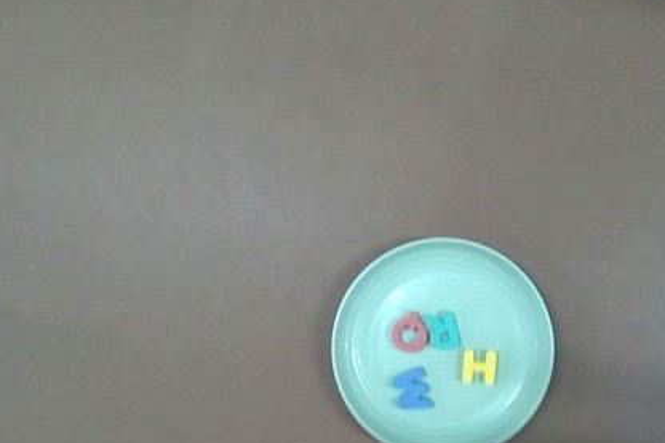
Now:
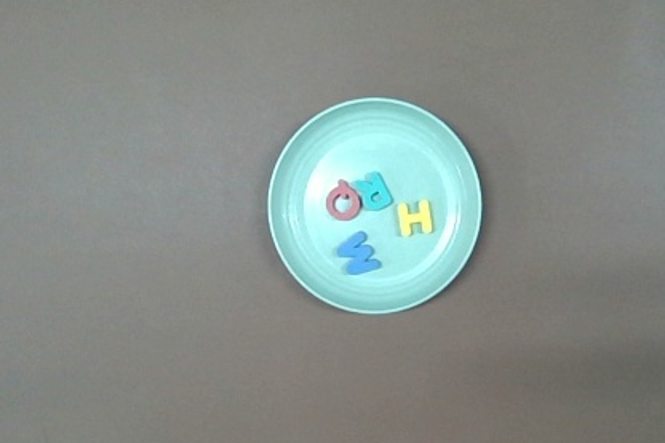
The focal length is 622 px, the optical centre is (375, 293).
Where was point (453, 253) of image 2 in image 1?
[510, 412]
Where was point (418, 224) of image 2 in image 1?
[481, 374]
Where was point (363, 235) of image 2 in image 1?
[422, 371]
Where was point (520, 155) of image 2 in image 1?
[597, 327]
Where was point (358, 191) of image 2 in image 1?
[428, 326]
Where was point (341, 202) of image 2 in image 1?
[408, 333]
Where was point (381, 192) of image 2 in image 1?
[450, 333]
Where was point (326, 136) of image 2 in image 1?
[409, 265]
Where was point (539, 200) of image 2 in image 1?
[607, 376]
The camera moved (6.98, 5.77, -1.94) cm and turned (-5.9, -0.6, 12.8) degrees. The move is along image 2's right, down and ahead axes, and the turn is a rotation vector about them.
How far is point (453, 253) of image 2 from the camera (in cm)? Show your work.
Same point in image 1: (510, 412)
Lens distortion: small
Without the rotation = (510, 412) rotated by (5.9, 0.6, -12.8) degrees = (531, 314)
Shift in x = 531 - 453 = 78 px
Pixels from centre = 531 - 375 = 156 px
Depth = (focal length * move right - pixels from centre * move ahead) / shift = (622 * 6.98 - 156 * (-1.94)) / 78 = (4341.56 - (-302.64)) / 78 = 4644.2 / 78 = 59.5 cm
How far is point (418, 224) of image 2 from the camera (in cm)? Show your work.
Same point in image 1: (481, 374)
Lens distortion: small
Without the rotation = (481, 374) rotated by (5.9, 0.6, -12.8) degrees = (495, 284)
Shift in x = 495 - 418 = 77 px
Pixels from centre = 495 - 375 = 120 px
Depth = (focal length * move right - pixels from centre * move ahead) / shift = (622 * 6.98 - 120 * (-1.94)) / 77 = (4341.56 - (-232.8)) / 77 = 4574.36 / 77 = 59.4 cm
